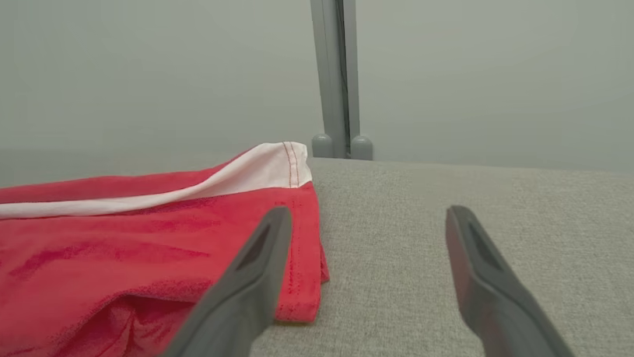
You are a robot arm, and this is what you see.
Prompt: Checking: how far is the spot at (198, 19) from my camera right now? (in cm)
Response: 65.9 cm

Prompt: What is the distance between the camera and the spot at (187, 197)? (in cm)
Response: 28.5 cm

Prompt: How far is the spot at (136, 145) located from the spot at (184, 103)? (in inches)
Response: 6.5 in

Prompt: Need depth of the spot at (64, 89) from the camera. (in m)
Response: 0.807 m

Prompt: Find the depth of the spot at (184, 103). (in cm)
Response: 75.3 cm

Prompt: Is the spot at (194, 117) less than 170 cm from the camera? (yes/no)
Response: yes

